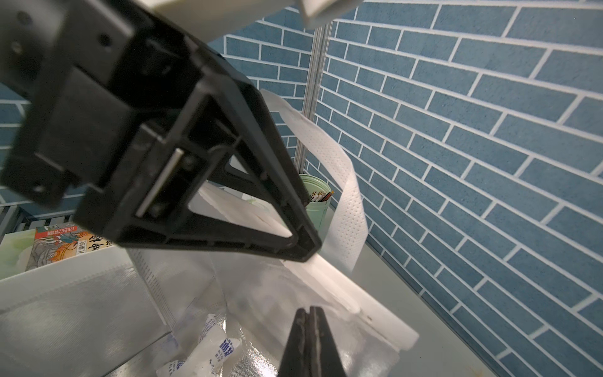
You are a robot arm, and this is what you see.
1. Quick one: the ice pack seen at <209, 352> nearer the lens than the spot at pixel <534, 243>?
yes
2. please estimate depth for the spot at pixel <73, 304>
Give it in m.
0.154m
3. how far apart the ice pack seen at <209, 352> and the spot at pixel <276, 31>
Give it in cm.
68.1cm
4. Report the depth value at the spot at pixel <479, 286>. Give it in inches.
16.4in
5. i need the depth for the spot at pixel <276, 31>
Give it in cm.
57.6cm
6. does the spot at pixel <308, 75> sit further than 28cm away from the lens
yes
